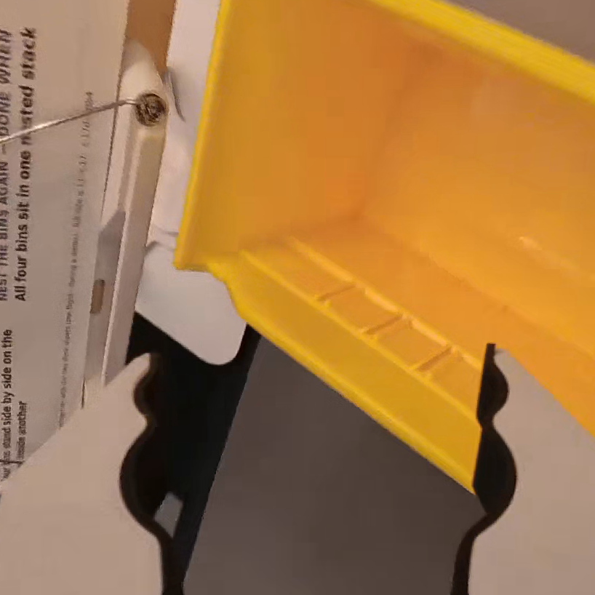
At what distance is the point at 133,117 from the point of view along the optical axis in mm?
231

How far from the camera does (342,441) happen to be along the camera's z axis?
401 millimetres

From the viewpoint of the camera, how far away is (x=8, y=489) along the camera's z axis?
0.292 feet

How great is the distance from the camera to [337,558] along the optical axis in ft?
1.421

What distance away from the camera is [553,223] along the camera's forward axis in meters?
0.246

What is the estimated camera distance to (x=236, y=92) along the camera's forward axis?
0.205 metres

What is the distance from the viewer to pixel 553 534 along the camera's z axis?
75 mm
